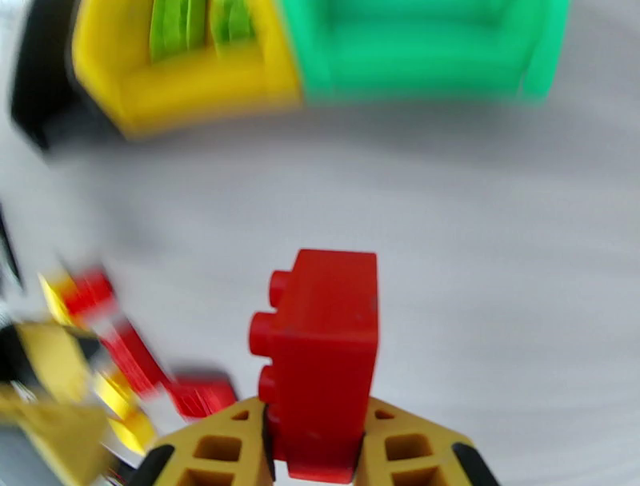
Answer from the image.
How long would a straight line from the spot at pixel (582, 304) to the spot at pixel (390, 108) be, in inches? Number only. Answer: 6.8
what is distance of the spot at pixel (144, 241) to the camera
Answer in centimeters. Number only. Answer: 23.3
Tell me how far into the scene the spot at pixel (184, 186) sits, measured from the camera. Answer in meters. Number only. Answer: 0.213
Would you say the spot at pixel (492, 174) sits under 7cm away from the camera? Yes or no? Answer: no
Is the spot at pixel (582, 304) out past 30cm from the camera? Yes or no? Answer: no
